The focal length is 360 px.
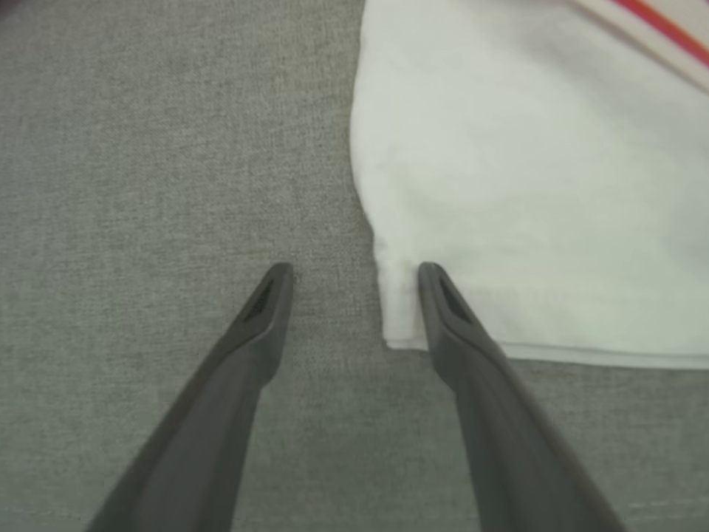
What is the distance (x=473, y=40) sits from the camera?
106 mm

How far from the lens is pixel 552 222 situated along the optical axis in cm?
9.9

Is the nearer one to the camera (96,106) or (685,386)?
(685,386)

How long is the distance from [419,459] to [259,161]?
0.099 meters

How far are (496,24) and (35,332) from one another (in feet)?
0.576

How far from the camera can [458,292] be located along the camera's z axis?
9.2cm

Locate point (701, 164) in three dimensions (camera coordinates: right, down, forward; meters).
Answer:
(0.095, -0.028, 0.097)

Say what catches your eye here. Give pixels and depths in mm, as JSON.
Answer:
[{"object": "white sleeve", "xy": [569, 207], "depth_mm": 99}]

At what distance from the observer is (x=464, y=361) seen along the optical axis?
7.7cm

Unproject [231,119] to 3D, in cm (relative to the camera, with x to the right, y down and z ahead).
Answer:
(-3.9, -4.7, 11.1)

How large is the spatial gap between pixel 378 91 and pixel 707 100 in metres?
0.092

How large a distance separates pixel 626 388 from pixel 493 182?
66 millimetres

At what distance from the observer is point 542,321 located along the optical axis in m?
0.099

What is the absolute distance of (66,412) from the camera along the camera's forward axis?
110 mm

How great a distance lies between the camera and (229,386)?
0.224ft

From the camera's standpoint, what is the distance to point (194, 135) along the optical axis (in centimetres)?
11.2
